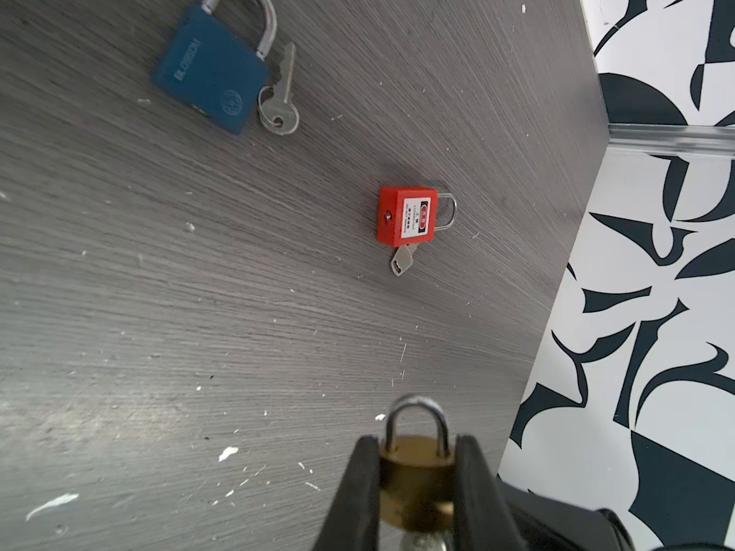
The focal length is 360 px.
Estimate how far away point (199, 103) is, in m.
0.154
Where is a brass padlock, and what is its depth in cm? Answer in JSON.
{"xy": [416, 459], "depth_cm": 8.2}
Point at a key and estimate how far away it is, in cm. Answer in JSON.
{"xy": [277, 113], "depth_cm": 18.9}
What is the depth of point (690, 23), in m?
0.472
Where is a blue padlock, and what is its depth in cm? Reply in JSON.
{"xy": [213, 73], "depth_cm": 15.5}
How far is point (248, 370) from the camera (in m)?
0.216
